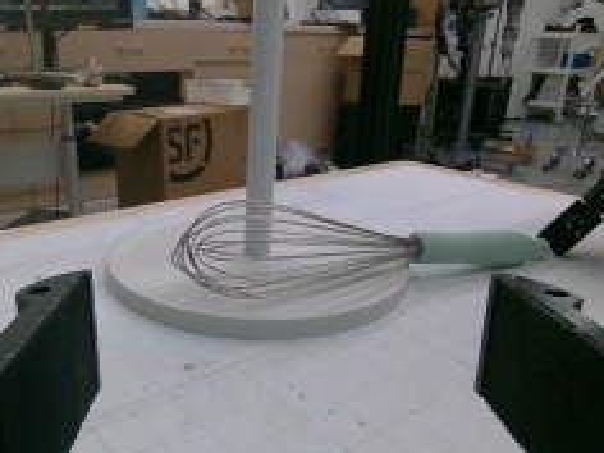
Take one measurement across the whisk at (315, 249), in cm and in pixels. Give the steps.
Actual size ≈ 28.0 cm
Opposite edges: (175, 249), (548, 249)
Apparent size = 548 − 175 = 373 px
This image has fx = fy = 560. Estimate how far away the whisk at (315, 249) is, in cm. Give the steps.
Distance = focal length × actual size / apparent size = 560 × 28.0 / 373 = 42.0 cm
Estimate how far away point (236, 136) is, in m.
2.068
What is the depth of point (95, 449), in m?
0.225
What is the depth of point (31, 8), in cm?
173.5
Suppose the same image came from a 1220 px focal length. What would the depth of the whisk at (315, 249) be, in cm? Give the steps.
Distance = focal length × actual size / apparent size = 1220 × 28.0 / 373 = 91.6 cm
